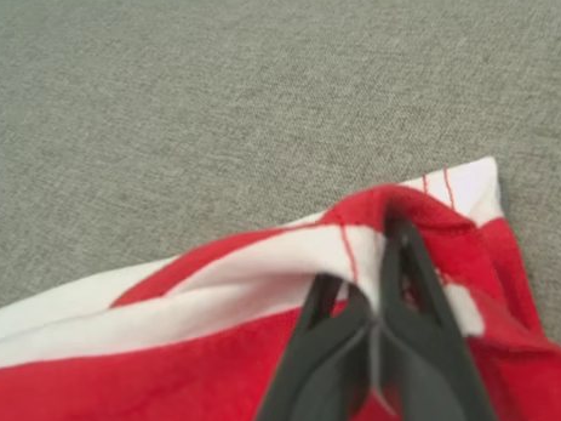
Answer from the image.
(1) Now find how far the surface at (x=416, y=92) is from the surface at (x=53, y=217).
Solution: About 4.2 inches apart.
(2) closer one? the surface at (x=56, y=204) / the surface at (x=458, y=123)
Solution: The surface at (x=458, y=123), by the look of it.
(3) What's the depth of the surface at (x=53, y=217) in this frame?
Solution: 7.0 inches, roughly.
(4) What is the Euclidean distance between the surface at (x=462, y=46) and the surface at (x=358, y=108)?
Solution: Around 1.1 inches, point to point.
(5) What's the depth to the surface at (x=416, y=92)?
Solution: Somewhere near 5.4 inches.
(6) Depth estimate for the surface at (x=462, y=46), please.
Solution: It's roughly 5.4 inches from the lens.
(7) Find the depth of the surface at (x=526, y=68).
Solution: It's about 5.0 inches away.
